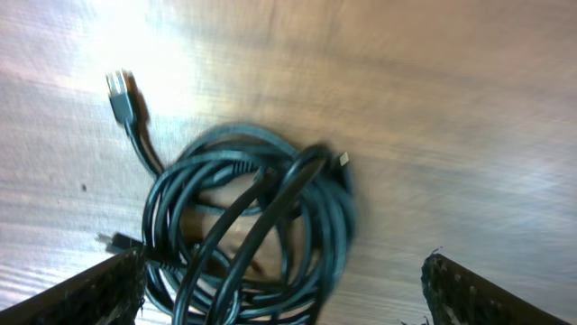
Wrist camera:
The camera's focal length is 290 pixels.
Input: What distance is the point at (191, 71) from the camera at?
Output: 17.9 centimetres
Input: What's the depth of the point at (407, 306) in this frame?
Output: 19.1 centimetres
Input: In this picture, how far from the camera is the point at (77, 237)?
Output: 19.2 centimetres
